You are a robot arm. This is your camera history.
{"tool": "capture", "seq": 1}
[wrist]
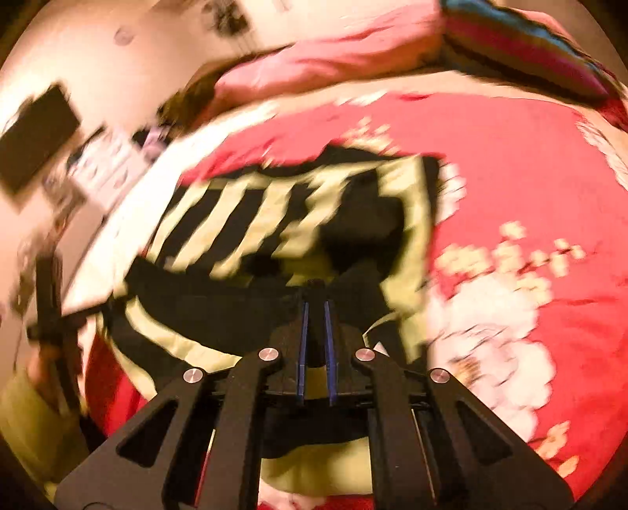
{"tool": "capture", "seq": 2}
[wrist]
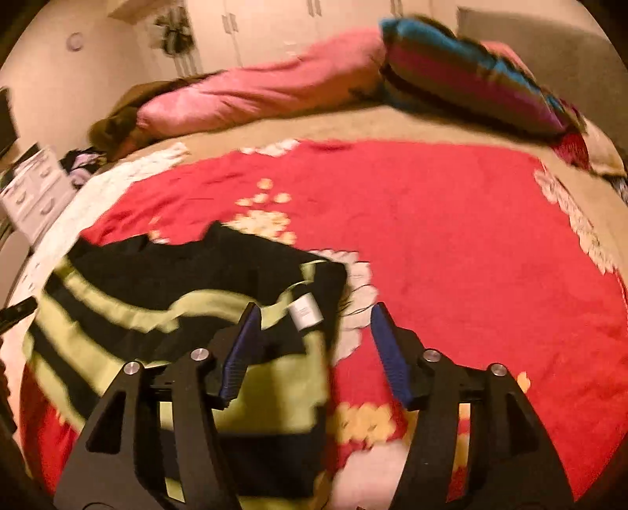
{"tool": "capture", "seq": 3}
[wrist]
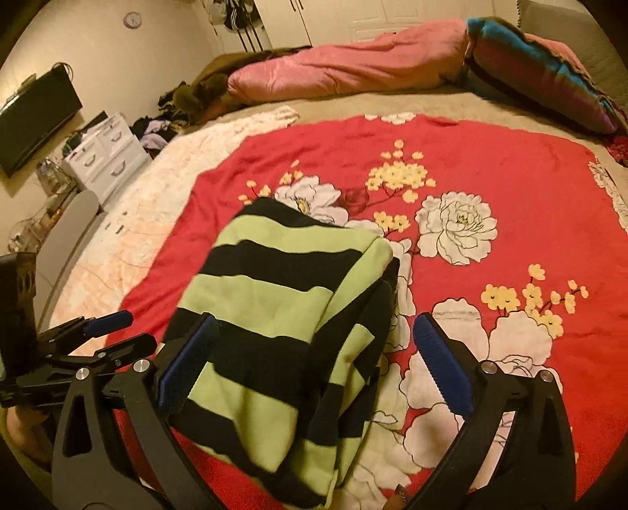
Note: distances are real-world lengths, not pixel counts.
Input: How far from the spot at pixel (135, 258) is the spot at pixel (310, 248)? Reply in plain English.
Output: The direct distance between the spot at pixel (310, 248) and the spot at pixel (135, 258) works out to 16.0 in.
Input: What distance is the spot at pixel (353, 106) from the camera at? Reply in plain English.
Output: The estimated depth of the spot at pixel (353, 106) from the camera is 22.0 in.
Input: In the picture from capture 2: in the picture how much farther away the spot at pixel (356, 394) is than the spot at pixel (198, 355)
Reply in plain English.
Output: The range offset of the spot at pixel (356, 394) beyond the spot at pixel (198, 355) is 2.6 in.
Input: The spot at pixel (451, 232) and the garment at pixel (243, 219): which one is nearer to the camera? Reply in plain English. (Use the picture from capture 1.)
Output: For the spot at pixel (451, 232) versus the garment at pixel (243, 219), closer to the camera is the spot at pixel (451, 232).
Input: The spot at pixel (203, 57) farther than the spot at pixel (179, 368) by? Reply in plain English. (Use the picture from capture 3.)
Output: The range offset of the spot at pixel (203, 57) beyond the spot at pixel (179, 368) is 80.1 in.
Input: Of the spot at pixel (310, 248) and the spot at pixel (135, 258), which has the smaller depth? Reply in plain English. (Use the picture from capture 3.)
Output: Of the spot at pixel (135, 258) and the spot at pixel (310, 248), the one nearer the lens is the spot at pixel (310, 248).
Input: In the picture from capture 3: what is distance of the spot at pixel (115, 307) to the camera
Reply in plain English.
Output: The estimated depth of the spot at pixel (115, 307) from the camera is 12.7 in.
